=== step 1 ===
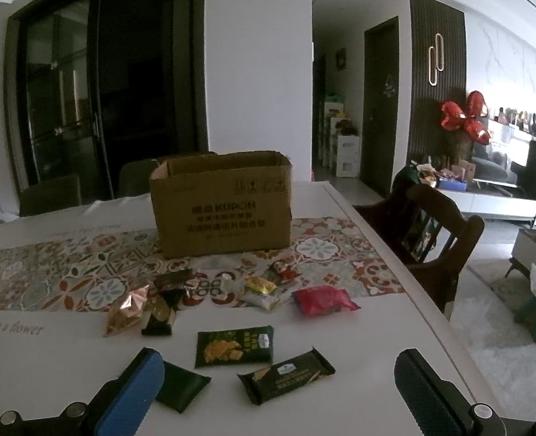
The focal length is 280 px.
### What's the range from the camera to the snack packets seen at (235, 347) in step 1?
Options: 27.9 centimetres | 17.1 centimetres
27.9 centimetres

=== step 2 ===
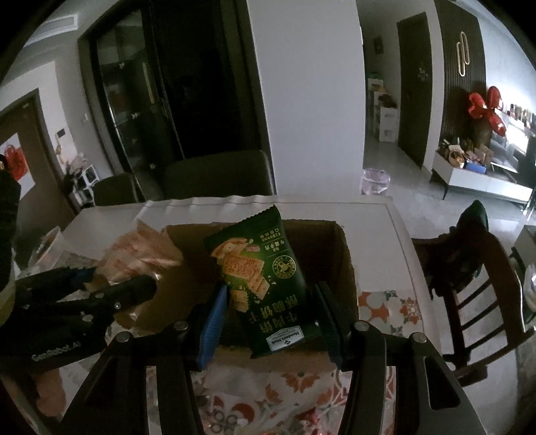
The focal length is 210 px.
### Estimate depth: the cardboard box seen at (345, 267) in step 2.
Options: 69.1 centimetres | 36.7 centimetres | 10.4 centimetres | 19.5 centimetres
19.5 centimetres

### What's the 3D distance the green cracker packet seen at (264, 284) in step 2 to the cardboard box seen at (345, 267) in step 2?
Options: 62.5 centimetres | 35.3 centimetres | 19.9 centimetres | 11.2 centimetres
11.2 centimetres

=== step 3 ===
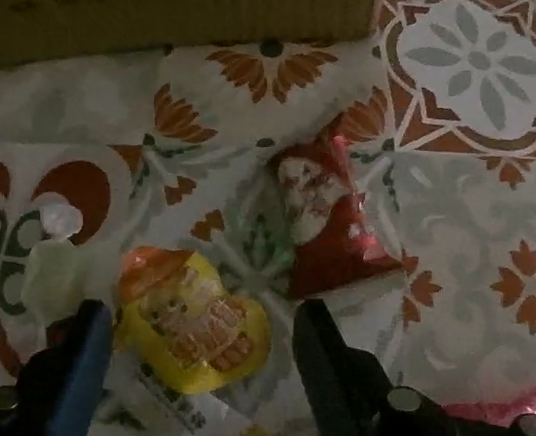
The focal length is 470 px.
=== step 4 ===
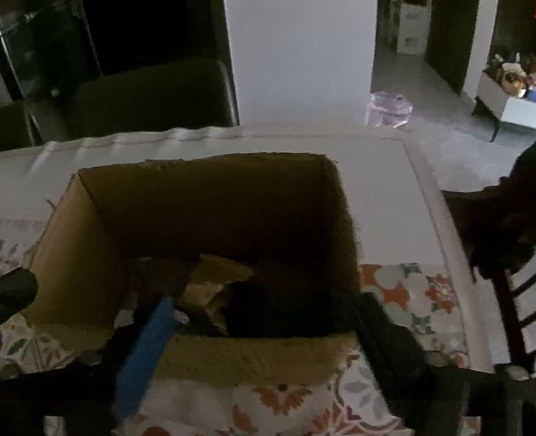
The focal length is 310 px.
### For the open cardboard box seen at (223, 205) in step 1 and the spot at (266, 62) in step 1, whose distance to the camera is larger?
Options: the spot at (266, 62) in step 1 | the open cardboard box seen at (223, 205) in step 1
the spot at (266, 62) in step 1

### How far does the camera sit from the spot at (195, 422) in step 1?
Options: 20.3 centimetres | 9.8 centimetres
20.3 centimetres

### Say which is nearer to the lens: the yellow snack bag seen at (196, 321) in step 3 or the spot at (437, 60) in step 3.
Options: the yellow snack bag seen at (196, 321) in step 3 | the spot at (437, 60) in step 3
the yellow snack bag seen at (196, 321) in step 3

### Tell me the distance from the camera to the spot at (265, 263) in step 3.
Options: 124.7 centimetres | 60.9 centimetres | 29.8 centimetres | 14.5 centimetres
14.5 centimetres

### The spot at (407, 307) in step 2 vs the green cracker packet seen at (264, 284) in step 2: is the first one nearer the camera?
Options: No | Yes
No

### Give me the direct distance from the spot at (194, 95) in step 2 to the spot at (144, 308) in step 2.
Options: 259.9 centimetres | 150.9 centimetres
150.9 centimetres

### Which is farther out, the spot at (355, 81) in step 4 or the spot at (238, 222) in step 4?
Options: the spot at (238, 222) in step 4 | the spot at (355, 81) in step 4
the spot at (355, 81) in step 4

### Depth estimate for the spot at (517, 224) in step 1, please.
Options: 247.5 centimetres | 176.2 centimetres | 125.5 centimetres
247.5 centimetres

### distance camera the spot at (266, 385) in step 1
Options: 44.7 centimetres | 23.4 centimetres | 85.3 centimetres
23.4 centimetres

